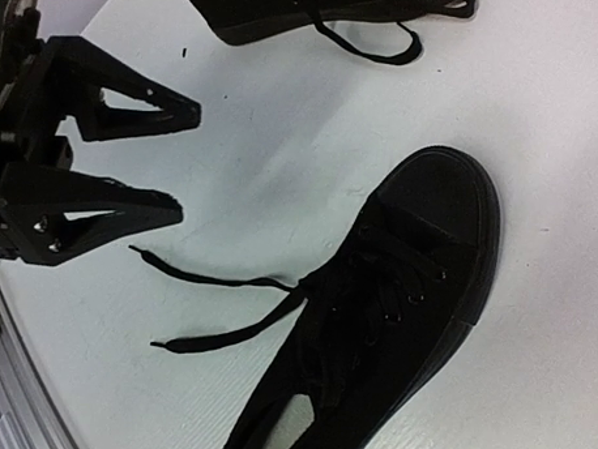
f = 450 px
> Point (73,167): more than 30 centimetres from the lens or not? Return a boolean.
true
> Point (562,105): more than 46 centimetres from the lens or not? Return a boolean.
false
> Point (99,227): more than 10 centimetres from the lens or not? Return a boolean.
true
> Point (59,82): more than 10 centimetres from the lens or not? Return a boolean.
true
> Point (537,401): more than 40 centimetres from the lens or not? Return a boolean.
false
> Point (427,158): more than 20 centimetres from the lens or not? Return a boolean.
true
